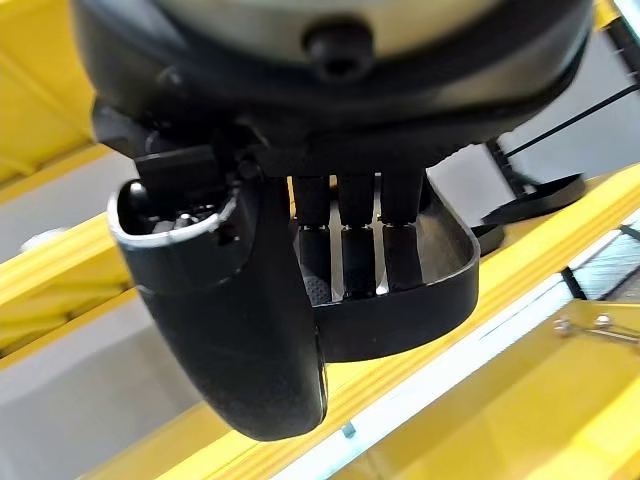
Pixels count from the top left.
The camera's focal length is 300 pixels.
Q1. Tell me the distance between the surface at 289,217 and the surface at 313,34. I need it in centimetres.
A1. approx. 4 centimetres

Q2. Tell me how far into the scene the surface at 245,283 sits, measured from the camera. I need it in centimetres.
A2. approx. 6 centimetres

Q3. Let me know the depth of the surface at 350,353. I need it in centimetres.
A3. approx. 9 centimetres

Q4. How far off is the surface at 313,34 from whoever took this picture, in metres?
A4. approx. 0.04 metres

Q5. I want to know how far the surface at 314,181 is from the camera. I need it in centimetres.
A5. approx. 14 centimetres

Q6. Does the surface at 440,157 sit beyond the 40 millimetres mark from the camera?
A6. yes

